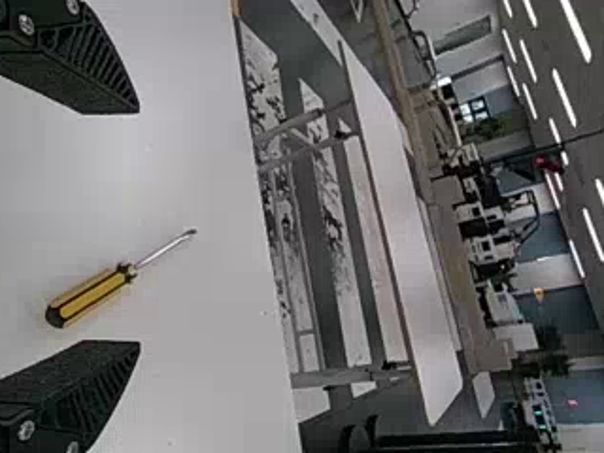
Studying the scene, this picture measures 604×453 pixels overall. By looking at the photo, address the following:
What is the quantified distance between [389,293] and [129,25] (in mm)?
3363

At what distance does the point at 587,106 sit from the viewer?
6742 mm

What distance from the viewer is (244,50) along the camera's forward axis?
2.419 meters

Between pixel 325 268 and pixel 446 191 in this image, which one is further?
pixel 446 191

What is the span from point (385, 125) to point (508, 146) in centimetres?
1229.2

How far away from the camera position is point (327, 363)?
227.5 cm

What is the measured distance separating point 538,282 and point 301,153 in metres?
12.585

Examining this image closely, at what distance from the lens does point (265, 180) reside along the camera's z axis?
216.7cm

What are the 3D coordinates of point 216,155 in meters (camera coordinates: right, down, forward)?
(-0.113, -0.093, 0.533)

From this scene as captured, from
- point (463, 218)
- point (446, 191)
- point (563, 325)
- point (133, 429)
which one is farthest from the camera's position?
point (563, 325)

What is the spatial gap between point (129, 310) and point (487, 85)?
1404.6cm

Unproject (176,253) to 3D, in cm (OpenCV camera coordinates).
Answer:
(-13.1, 2.8, 42.2)

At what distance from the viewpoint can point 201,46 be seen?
22.58 inches

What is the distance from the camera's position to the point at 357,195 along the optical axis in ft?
11.686

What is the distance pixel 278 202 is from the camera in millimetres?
2264

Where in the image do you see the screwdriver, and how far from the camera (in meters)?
(93, 295), 0.304 meters

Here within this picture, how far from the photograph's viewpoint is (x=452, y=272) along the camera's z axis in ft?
22.158

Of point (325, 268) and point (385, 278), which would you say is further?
point (385, 278)
